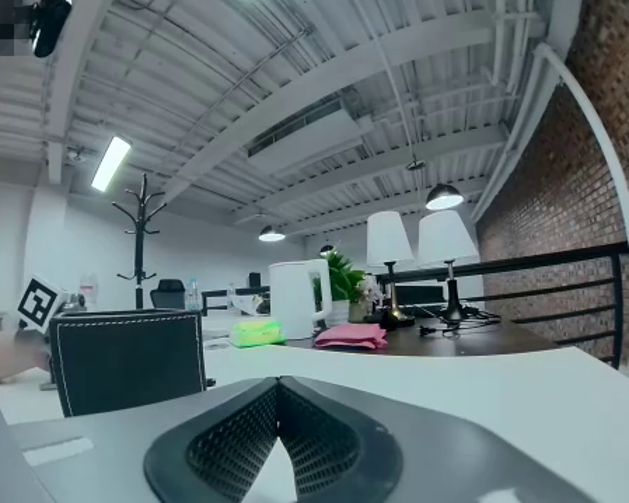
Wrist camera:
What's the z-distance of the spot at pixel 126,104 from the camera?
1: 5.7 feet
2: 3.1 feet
1
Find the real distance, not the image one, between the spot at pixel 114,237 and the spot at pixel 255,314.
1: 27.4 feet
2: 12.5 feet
2
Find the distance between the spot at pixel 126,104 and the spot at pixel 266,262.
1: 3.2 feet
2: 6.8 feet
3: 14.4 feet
3
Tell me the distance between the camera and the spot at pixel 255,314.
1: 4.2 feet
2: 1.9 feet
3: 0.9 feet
1
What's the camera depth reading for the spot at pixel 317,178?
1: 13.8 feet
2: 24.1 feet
1
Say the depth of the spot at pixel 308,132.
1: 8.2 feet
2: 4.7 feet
1
